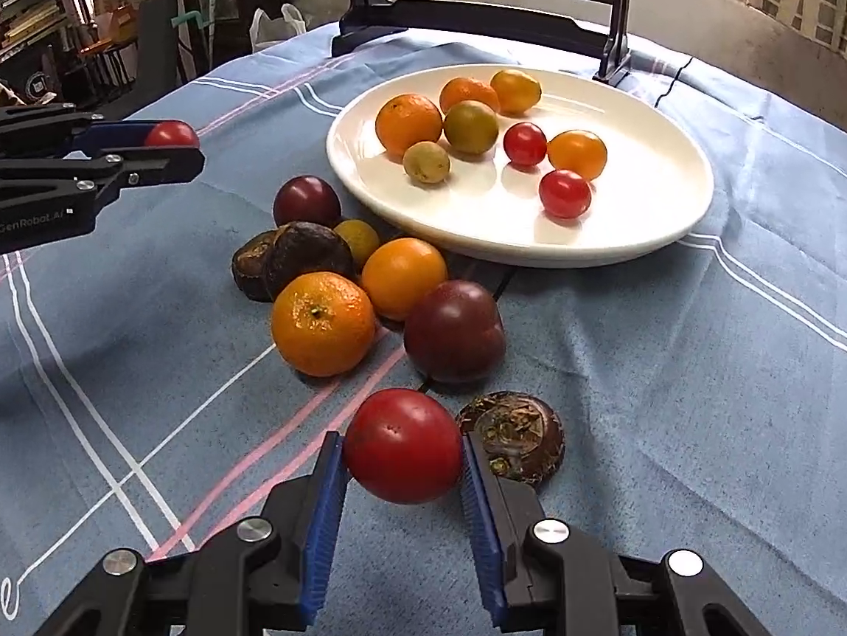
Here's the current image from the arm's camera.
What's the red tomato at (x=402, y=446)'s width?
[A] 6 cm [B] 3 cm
B
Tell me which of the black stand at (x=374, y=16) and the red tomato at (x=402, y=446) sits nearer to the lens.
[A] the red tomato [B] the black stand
A
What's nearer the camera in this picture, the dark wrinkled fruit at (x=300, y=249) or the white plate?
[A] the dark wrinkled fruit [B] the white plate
A
